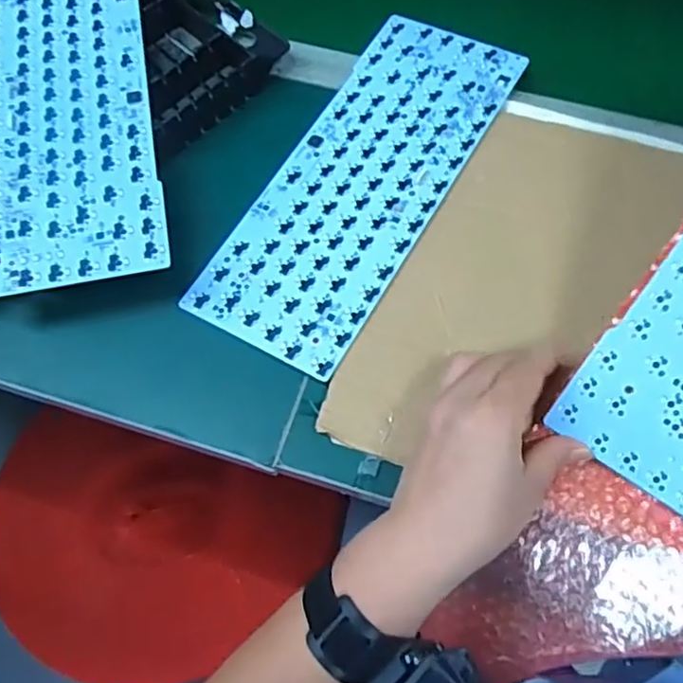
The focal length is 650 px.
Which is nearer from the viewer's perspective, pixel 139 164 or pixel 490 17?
pixel 139 164

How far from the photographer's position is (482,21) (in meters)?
0.848

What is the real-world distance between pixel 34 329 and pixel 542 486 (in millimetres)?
351

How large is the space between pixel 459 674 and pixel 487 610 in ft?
0.233

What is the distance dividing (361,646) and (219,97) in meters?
0.398

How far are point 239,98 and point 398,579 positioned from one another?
0.381 meters

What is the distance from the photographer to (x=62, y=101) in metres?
0.483

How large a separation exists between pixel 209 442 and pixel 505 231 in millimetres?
251

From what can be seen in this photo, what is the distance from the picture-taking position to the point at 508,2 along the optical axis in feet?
2.720

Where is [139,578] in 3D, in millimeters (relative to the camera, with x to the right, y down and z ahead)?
(-319, 375, 1012)

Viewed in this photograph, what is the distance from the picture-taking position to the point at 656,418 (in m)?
0.367

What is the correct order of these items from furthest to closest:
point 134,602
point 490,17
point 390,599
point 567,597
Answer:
point 134,602 > point 490,17 > point 567,597 > point 390,599

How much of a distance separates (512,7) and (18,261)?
2.266ft

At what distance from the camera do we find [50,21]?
51.6 cm

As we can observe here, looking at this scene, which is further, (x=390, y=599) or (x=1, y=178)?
(x=1, y=178)

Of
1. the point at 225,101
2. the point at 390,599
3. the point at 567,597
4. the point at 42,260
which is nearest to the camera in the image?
the point at 390,599

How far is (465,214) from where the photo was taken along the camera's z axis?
46.6 centimetres

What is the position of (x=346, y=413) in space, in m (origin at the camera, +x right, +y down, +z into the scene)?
(0.003, 0.046, 0.406)

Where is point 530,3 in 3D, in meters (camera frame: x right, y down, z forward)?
(0.234, -0.418, 0.822)

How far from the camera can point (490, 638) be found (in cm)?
37.2

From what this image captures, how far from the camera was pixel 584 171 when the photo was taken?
0.477 meters

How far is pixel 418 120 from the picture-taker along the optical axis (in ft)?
1.643

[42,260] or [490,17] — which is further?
[490,17]
